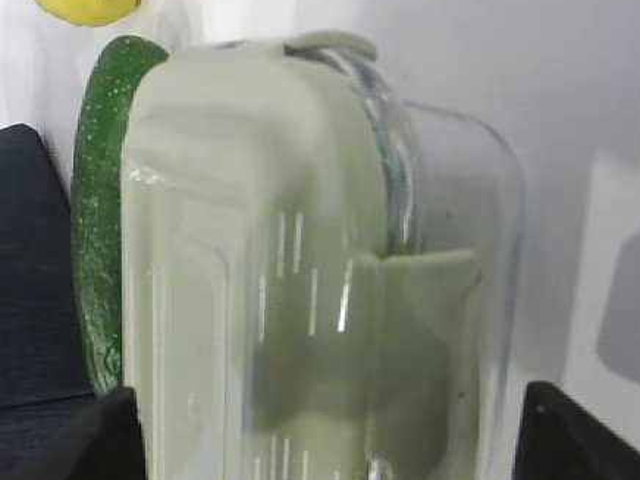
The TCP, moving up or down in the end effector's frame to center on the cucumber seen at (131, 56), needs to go 3.8 centimetres up.
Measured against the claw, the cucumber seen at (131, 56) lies left.
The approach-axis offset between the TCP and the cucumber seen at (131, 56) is 18.7 centimetres.
